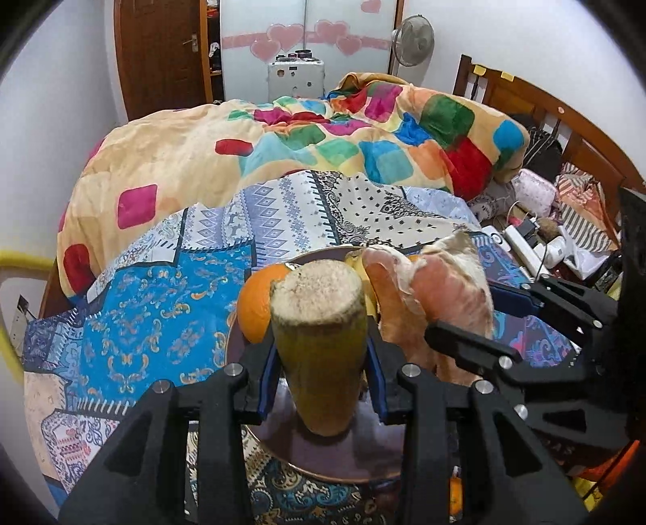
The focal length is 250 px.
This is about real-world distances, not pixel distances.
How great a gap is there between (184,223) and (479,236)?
417 millimetres

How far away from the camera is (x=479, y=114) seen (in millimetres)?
451

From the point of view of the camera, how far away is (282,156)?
39.3 cm

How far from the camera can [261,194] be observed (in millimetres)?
352

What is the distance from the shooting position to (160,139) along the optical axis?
1.495ft

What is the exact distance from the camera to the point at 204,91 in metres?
1.332

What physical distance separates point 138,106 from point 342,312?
8.908ft

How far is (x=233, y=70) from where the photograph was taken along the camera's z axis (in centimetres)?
130.3

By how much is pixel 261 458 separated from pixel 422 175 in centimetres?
52.9

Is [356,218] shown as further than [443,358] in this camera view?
Yes

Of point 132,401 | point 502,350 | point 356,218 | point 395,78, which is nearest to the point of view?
point 502,350

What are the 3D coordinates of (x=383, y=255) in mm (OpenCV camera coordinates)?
(37, -3, 153)

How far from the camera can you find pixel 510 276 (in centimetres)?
23.3

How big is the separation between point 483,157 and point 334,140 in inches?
14.06

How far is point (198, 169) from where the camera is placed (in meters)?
0.390

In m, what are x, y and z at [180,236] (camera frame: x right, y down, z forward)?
(-0.216, -0.037, 0.327)

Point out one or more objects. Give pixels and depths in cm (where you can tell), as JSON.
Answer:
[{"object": "orange", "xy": [254, 307], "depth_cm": 14.7}, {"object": "wooden headboard", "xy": [565, 121]}, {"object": "bunched colourful quilt", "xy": [323, 133], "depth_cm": 53.6}, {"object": "dark round plate", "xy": [355, 465], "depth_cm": 11.4}]

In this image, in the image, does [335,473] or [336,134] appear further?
[336,134]
